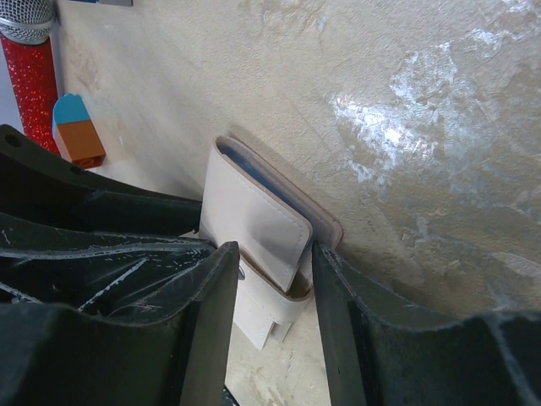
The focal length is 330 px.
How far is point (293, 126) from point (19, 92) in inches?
13.66

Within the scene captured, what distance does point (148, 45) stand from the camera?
8.15 inches

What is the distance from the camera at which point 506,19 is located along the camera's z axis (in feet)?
0.27

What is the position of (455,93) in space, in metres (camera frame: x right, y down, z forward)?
(0.051, -0.033, 0.095)

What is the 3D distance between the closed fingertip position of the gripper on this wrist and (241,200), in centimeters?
2.7

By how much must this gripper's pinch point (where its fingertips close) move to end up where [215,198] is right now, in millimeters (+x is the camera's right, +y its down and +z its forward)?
(-31, -23, 23)

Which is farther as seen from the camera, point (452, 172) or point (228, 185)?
point (228, 185)

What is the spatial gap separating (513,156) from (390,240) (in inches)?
1.96

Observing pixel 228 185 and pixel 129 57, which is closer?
pixel 228 185

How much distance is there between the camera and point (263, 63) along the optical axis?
0.14 m

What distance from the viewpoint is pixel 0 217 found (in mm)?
144

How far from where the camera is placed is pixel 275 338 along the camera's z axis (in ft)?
0.68

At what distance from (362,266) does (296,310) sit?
0.132 feet

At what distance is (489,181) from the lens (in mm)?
96

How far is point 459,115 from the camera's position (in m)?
0.10

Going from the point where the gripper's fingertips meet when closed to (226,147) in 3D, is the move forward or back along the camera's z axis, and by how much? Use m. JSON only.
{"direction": "forward", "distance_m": 0.022}

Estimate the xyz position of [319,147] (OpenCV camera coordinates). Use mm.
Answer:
(17, -25, 136)

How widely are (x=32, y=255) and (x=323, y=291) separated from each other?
0.415 feet

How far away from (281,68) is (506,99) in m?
0.08

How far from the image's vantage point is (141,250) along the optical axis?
0.17 m

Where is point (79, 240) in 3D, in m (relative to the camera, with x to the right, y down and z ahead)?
(-0.095, 0.016, 0.158)

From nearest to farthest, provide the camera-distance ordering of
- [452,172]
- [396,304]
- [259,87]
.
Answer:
[396,304] → [452,172] → [259,87]

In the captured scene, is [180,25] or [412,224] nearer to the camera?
[412,224]

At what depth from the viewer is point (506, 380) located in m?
0.03

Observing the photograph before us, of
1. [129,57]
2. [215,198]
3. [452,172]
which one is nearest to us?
[452,172]

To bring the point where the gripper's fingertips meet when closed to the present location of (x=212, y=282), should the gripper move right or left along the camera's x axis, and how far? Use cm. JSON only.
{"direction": "left", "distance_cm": 1.7}

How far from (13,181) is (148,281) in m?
0.09
